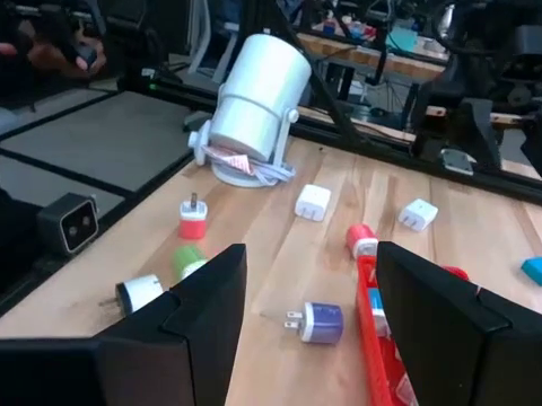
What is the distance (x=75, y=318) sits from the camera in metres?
0.325

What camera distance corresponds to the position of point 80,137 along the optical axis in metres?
2.245

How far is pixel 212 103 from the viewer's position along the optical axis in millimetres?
745

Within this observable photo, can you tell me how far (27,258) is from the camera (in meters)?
0.370

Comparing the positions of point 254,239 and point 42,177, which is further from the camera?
point 42,177

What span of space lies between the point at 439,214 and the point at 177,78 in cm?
58.8

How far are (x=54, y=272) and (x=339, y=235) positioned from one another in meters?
0.320

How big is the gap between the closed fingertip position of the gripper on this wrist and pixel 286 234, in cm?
35.3

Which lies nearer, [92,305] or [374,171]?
[92,305]

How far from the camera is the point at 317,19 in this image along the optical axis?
1860 millimetres

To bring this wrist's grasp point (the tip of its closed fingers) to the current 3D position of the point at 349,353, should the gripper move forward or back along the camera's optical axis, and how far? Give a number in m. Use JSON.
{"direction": "forward", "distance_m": 0.225}

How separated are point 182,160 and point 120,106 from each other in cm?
241.0

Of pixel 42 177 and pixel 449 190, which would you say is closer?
pixel 449 190

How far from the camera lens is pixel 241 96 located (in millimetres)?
481

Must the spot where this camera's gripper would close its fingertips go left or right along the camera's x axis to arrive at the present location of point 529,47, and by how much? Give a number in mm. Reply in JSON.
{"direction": "right", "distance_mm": 223}

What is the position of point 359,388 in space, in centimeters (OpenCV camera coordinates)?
(7.5, 15.6, 30.6)

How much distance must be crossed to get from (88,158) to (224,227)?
1881 millimetres

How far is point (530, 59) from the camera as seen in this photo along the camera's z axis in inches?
13.06

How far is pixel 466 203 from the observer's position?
59.4cm

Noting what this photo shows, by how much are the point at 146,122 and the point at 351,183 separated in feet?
7.362

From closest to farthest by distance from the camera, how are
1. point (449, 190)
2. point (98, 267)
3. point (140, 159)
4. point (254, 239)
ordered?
point (98, 267)
point (254, 239)
point (449, 190)
point (140, 159)

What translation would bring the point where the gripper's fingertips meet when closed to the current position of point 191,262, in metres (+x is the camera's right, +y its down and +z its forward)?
(-0.091, 0.040, 0.251)

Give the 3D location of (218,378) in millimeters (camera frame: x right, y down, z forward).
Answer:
(-11, 37, 78)

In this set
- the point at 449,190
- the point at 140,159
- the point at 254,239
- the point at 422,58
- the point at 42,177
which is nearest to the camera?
the point at 254,239

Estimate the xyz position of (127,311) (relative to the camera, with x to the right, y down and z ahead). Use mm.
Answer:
(-121, 92, 315)

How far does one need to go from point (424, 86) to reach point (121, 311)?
362mm

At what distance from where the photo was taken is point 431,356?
7.4 centimetres
